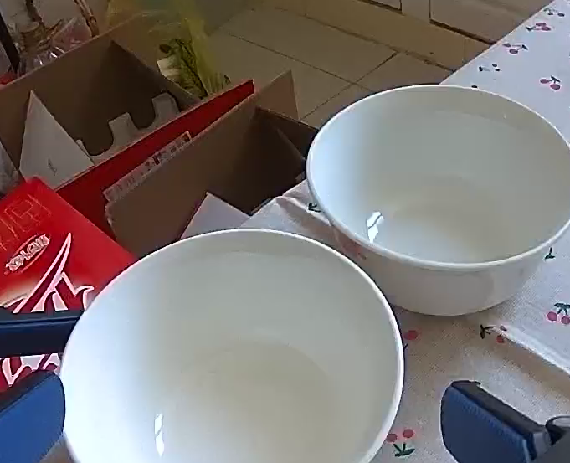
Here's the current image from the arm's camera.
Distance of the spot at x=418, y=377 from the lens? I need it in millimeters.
Its depth is about 233 millimeters.
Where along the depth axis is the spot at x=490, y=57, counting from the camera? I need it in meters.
Roughly 0.371 meters from the viewpoint.
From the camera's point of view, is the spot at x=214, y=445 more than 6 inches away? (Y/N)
Y.
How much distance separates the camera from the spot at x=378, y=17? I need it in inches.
It's roughly 54.4 inches from the lens.
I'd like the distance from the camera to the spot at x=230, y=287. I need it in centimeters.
It's 22.6 centimeters away.
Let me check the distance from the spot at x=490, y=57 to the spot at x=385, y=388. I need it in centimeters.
26.7 centimeters
